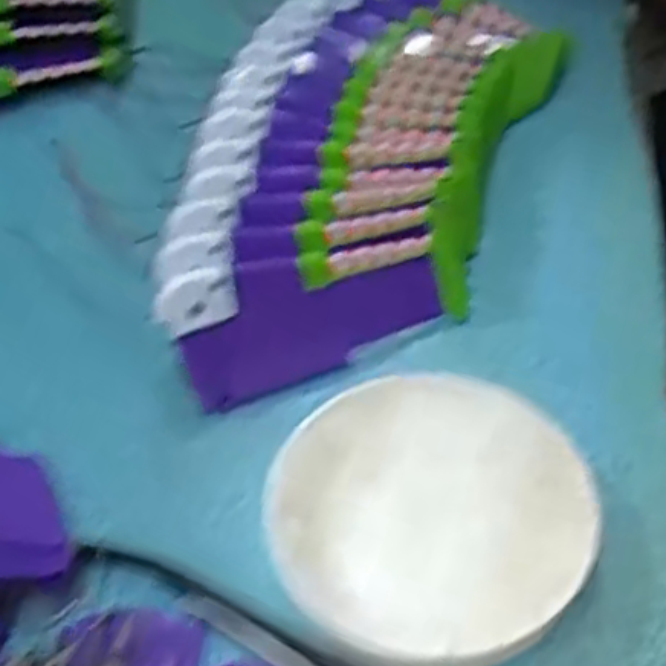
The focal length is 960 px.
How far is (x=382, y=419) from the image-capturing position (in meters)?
0.34

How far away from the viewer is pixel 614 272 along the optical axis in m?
0.42

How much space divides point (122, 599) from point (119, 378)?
0.09 m

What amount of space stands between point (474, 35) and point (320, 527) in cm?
28.2

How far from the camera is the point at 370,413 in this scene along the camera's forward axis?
0.34m

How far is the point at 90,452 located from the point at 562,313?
0.20m

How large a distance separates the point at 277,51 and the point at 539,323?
0.18m

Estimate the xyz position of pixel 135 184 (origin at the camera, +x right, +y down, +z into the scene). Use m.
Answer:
(-0.090, -0.067, 0.449)

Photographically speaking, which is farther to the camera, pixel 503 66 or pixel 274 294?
pixel 503 66

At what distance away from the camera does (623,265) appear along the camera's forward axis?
16.57 inches

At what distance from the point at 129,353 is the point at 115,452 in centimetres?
4.5

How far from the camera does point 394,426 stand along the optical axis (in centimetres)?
34.0

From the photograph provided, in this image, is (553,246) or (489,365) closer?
(489,365)

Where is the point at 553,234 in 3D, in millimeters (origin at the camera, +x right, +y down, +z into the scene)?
(100, -45, 436)

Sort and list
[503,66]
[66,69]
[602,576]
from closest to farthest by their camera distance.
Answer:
[602,576], [503,66], [66,69]

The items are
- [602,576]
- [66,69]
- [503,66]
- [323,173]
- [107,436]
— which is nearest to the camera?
[602,576]

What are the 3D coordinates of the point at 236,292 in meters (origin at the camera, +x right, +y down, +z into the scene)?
(-0.036, -0.015, 0.358)

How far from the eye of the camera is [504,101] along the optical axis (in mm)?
458

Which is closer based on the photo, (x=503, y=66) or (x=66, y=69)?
(x=503, y=66)

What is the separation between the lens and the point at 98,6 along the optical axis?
51.3cm

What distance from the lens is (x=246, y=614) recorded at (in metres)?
0.31

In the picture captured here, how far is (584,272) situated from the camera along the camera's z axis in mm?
423

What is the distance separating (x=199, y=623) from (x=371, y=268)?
148 mm
